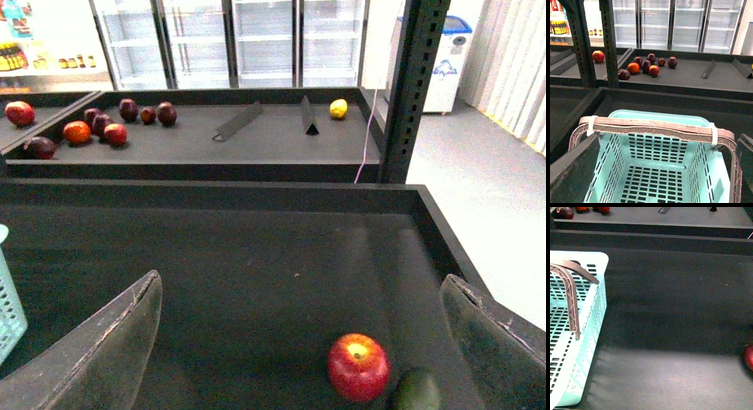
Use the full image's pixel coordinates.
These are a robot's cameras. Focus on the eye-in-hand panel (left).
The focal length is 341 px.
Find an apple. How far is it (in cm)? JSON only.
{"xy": [358, 367], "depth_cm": 43.1}
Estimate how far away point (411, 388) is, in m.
0.426
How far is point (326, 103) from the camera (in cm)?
150.7
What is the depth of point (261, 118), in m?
1.389
